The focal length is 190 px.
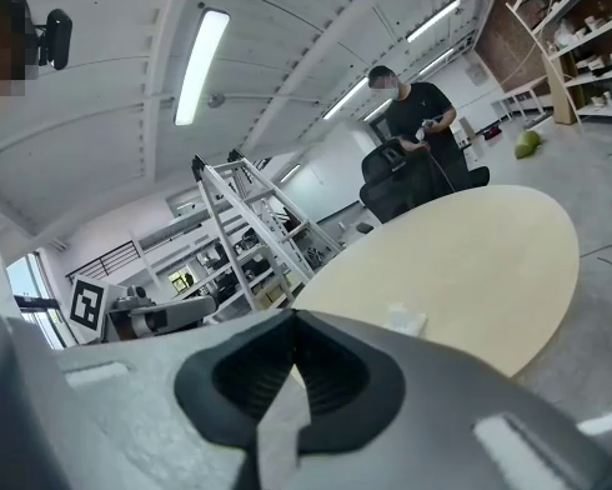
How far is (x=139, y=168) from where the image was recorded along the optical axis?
5.947 feet

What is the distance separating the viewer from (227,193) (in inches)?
40.38

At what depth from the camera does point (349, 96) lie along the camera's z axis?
2.61m

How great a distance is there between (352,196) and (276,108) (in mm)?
3309

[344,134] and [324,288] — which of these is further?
[344,134]

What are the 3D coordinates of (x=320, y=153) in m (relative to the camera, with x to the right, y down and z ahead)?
(0.414, -2.492, 4.779)

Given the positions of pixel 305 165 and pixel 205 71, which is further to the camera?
pixel 305 165

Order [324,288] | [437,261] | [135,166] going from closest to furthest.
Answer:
[437,261] < [324,288] < [135,166]

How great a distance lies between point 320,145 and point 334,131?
533 mm

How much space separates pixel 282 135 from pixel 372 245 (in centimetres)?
367.3

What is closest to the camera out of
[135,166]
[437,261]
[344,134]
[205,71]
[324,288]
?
[437,261]

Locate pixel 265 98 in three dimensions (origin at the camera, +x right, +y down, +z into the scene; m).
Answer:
(-0.556, -2.028, 2.125)

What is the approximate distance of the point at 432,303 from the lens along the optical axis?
0.35 meters

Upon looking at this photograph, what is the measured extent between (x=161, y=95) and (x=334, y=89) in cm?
304.1

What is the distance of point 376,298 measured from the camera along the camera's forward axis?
488 mm

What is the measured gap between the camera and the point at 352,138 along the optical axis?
4.22 metres

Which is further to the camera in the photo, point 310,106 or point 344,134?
point 344,134

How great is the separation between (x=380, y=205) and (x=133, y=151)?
8.400 feet

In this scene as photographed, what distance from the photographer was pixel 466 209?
0.54 metres

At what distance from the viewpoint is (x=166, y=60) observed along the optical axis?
74.6 cm

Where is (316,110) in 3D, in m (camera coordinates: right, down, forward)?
(0.248, -2.745, 3.312)

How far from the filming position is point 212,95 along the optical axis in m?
1.28

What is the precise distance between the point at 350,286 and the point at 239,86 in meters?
2.38
